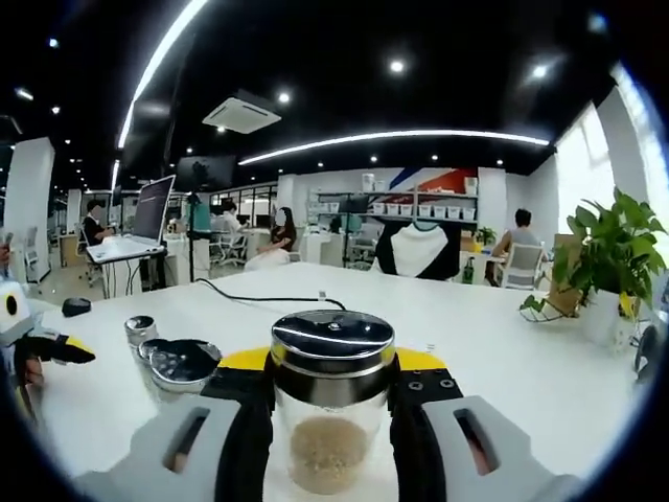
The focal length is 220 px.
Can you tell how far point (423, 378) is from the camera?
Approximately 73 mm.

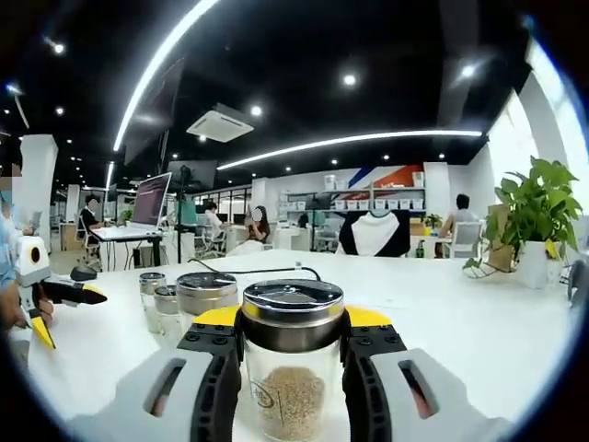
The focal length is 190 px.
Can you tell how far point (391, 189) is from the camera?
Approximately 4333 mm.

